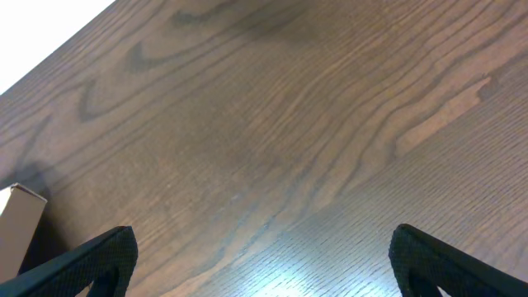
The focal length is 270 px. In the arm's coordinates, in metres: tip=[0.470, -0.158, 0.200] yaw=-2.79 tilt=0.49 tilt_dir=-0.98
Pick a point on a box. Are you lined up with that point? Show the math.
Box: at (22, 205)
Going straight down, the gripper lands at: (285, 187)
Offset right in the picture: about -0.298 m
Offset up in the picture: about -0.023 m
Picture right, in the arm's axes = (cos(yaw), sin(yaw)) = (cos(-2.79), sin(-2.79)) = (-0.939, -0.344)
Picture up, in the arm's axes = (-sin(yaw), cos(yaw)) = (0.344, -0.939)
Move = offset right * picture right + offset up * picture up = -0.298 * (-0.939, -0.344) + (-0.023) * (0.344, -0.939) = (0.272, 0.124) m
Goal = tip + move = (0.470, -0.158) + (0.272, 0.124) = (0.742, -0.034) m
Length of the move = sqrt(0.272^2 + 0.124^2) = 0.299 m
Lined up (within 0.02 m)? 0.299 >= 0.02, so no
